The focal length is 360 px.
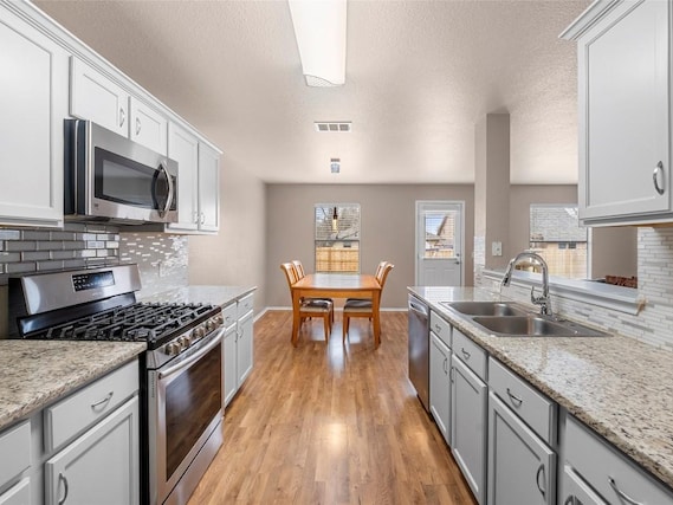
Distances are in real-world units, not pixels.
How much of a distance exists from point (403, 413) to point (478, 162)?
2253 mm

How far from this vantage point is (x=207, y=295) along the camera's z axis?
2.82 metres

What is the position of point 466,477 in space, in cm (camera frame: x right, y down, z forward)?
(62, 107, 172)

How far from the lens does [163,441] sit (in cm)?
149

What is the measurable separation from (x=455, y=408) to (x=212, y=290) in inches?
84.0

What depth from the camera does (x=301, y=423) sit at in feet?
8.12

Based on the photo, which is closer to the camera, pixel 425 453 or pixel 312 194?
pixel 425 453

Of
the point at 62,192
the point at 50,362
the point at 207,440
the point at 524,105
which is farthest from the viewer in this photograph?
the point at 524,105

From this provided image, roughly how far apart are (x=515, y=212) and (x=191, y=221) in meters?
6.02

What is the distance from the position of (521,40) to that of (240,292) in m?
2.52

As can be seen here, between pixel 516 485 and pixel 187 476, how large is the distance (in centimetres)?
143

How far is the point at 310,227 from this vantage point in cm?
670

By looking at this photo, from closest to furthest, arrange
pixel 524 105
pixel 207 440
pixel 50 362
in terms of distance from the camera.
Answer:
pixel 50 362
pixel 207 440
pixel 524 105

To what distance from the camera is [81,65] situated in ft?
4.98

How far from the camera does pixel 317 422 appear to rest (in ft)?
8.16

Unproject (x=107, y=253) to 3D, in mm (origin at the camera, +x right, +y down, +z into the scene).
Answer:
(-1407, 7, 2230)

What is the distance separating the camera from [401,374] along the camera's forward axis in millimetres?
3395

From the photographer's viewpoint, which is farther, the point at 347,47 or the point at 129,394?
the point at 347,47

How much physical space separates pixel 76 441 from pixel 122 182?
1130mm

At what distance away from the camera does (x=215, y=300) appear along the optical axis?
99.3 inches

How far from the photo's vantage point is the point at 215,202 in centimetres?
321

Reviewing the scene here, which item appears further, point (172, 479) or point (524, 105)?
point (524, 105)

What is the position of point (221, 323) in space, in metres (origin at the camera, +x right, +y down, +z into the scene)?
(-0.70, 0.43, 2.20)
